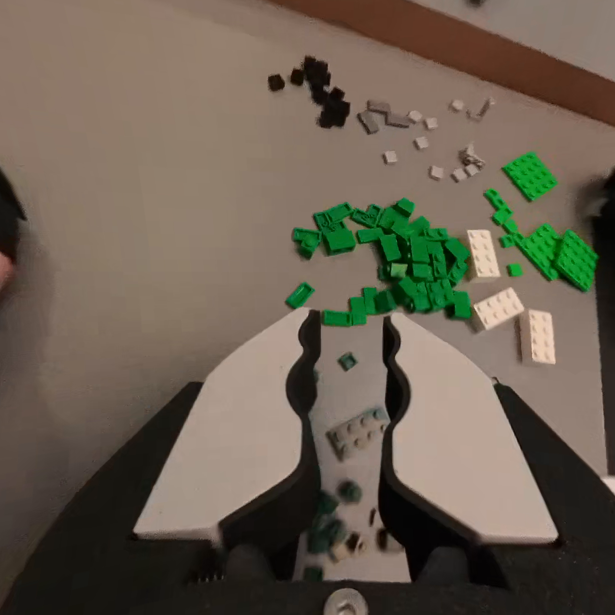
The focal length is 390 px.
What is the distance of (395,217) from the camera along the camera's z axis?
24.4 cm

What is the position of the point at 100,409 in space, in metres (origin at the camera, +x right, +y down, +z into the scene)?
(-0.092, 0.048, 0.185)

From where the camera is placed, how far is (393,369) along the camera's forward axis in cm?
9.6

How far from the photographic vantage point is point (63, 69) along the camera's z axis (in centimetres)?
24.9

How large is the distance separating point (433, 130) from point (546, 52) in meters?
0.104

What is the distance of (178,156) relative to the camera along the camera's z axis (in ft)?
0.787

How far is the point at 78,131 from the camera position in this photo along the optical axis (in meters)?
0.236

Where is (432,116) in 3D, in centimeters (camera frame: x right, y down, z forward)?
(9.2, -13.4, 28.4)

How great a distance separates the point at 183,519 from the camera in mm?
63

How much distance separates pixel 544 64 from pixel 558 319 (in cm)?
19.3

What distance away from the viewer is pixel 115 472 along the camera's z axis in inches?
2.89

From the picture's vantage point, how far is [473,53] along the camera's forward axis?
293mm

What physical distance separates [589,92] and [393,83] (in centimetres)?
15.7

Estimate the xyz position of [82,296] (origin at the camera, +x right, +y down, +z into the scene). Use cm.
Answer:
(-10.6, -0.3, 20.3)

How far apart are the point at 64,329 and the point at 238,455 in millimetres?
158

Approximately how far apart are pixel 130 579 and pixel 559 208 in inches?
12.71

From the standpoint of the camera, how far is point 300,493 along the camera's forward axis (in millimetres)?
68
